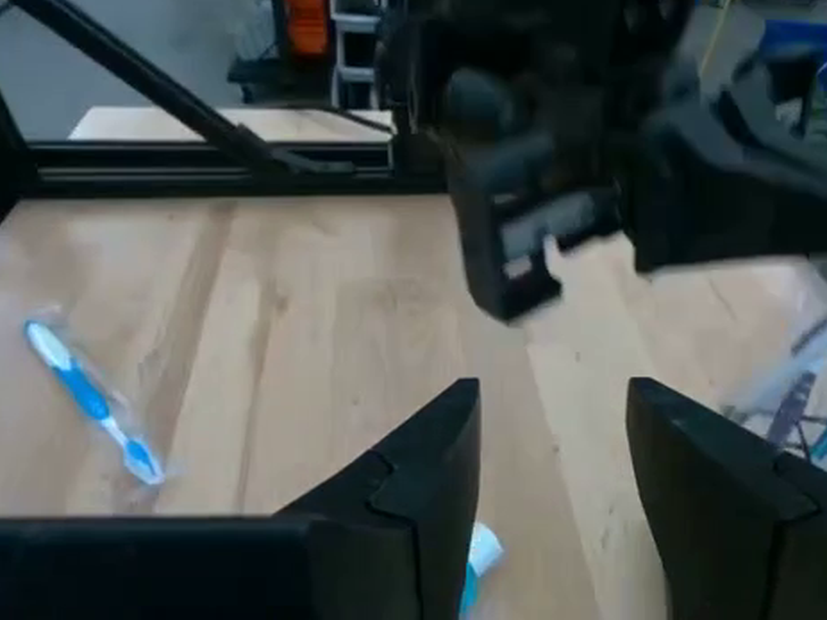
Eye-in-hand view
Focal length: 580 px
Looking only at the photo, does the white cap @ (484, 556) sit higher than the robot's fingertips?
no
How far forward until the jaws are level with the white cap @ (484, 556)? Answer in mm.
136 mm
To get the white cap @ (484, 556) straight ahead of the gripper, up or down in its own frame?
down
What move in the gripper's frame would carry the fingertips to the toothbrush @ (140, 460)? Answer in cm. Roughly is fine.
22 cm left, 14 cm down and 18 cm forward
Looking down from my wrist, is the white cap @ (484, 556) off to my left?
yes
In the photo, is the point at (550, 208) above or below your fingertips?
above
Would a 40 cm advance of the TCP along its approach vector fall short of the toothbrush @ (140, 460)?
no
